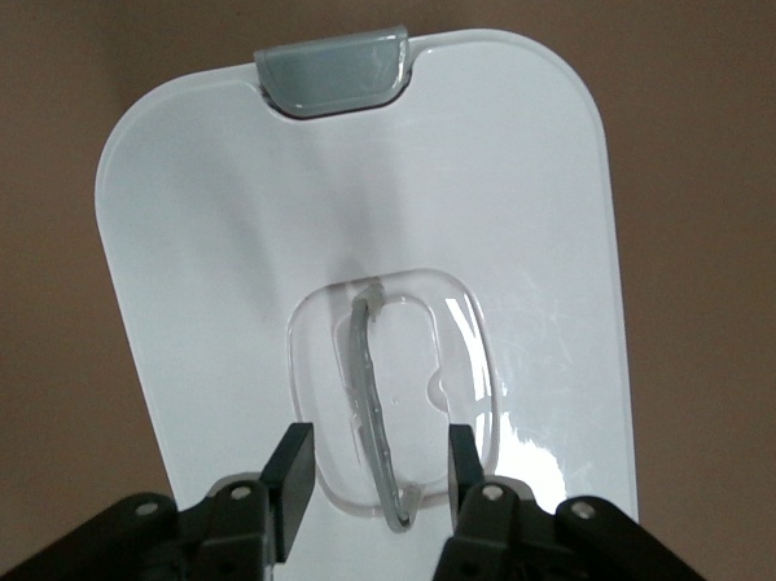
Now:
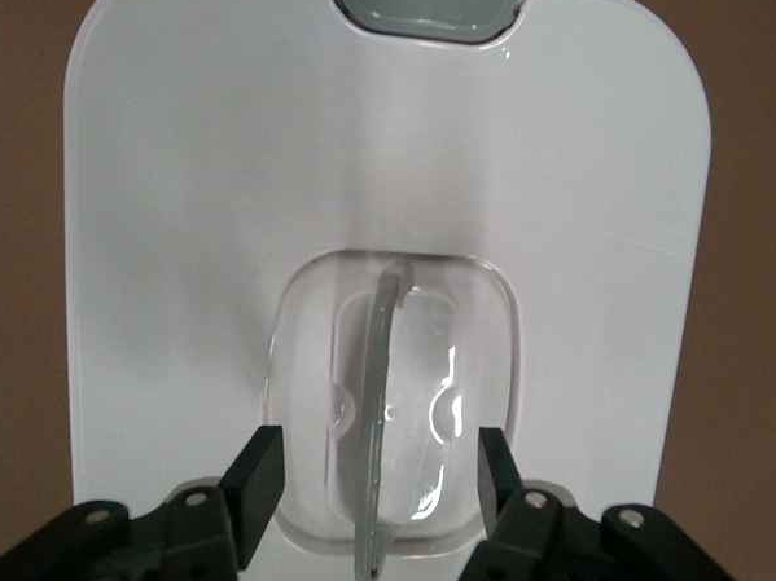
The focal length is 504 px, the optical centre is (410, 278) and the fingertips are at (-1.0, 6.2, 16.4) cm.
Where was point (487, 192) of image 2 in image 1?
[425, 214]
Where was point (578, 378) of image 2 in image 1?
[539, 342]
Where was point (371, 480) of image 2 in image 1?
[381, 458]
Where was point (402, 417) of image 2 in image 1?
[403, 401]
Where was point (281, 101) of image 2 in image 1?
[249, 186]
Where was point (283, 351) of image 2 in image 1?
[300, 368]
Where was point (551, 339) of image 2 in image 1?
[508, 316]
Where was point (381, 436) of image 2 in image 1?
[382, 424]
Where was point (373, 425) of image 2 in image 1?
[374, 416]
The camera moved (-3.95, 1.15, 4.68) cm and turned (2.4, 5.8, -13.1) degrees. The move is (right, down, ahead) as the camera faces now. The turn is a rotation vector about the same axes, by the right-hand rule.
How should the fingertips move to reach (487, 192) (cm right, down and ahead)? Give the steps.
Same point in image 1: (425, 214)
Lens distortion: small
Corrected for the turn = (425, 214) rotated by (-2.4, -5.8, 13.1) degrees = (386, 234)
Shift in x = 386 - 487 = -101 px
Pixels from centre = 386 - 410 = -24 px
Depth = (focal length * move right - pixels from centre * move ahead) / shift = (504 * (-3.95) - (-24) * 4.68) / (-101) = (-1990.8 - (-112.32)) / (-101) = -1878.48 / (-101) = 18.6 cm
Right of the camera = (x - centre x) * depth / focal length = (487 - 410) * 18.6 / 504 = 2.8 cm
Down from the camera = (y - centre y) * depth / focal length = (192 - 278) * 18.6 / 504 = -3.2 cm
Offset = (right, down, depth) - fingertips = (2.8, -3.2, 18.6) - (-1.0, 6.2, 16.4) = (3.8, -9.4, 2.2) cm
Between the fingers? no
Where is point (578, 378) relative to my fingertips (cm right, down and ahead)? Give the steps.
Same point in image 1: (539, 342)
Lens distortion: small
Corrected for the turn = (539, 342) rotated by (-2.4, -5.8, 13.1) degrees = (467, 384)
Shift in x = 467 - 578 = -111 px
Pixels from centre = 467 - 410 = 57 px
Depth = (focal length * move right - pixels from centre * move ahead) / shift = (504 * (-3.95) - 57 * 4.68) / (-111) = (-1990.8 - 266.76) / (-111) = -2257.56 / (-111) = 20.3 cm
Right of the camera = (x - centre x) * depth / focal length = (578 - 410) * 20.3 / 504 = 6.8 cm
Down from the camera = (y - centre y) * depth / focal length = (378 - 278) * 20.3 / 504 = 4.0 cm
Offset = (right, down, depth) - fingertips = (6.8, 4.0, 20.3) - (-1.0, 6.2, 16.4) = (7.8, -2.2, 3.9) cm
Between the fingers? no
